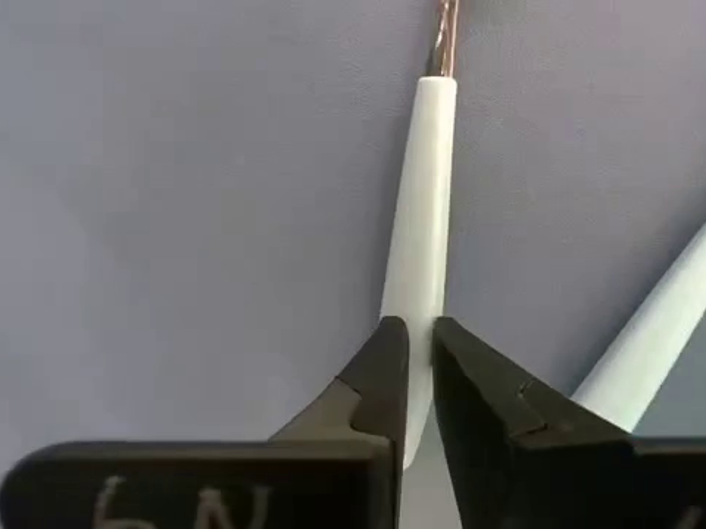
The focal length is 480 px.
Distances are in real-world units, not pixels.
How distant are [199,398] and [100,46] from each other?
89 mm

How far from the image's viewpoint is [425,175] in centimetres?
10.5

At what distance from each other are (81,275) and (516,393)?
0.109 m

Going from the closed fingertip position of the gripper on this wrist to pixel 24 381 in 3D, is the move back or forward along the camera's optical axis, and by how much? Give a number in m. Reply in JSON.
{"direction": "forward", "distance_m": 0.022}

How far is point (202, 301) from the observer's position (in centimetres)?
12.1

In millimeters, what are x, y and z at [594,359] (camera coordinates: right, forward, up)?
(57, 110, -22)

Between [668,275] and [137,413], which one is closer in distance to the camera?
[668,275]

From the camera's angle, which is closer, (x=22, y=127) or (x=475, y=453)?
(x=475, y=453)

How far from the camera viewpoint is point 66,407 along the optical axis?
0.130 meters

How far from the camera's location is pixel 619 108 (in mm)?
101

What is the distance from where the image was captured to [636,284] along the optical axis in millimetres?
106

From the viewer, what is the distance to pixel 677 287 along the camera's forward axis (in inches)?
3.89

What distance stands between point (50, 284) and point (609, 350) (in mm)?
138

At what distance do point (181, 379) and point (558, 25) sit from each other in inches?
4.83

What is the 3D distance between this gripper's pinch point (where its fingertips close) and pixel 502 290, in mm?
21

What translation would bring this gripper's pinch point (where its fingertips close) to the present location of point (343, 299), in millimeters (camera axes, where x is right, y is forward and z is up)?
(-19, 8, 9)

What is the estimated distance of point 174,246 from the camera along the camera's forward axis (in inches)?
4.72

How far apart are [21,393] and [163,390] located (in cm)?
4.0

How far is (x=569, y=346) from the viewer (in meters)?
0.110

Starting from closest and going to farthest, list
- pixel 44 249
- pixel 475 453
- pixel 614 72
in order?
pixel 475 453
pixel 614 72
pixel 44 249

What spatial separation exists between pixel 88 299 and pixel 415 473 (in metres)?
0.094

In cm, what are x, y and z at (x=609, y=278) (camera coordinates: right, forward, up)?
(5.9, 10.7, -0.3)

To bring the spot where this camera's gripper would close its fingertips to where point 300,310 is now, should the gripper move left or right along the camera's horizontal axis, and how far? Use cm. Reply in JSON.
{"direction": "left", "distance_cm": 3.0}

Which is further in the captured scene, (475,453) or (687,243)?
(687,243)

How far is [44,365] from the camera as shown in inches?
5.09

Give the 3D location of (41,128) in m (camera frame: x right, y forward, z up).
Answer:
(-0.075, 0.120, 0.033)

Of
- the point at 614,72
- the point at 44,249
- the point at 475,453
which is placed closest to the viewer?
the point at 475,453
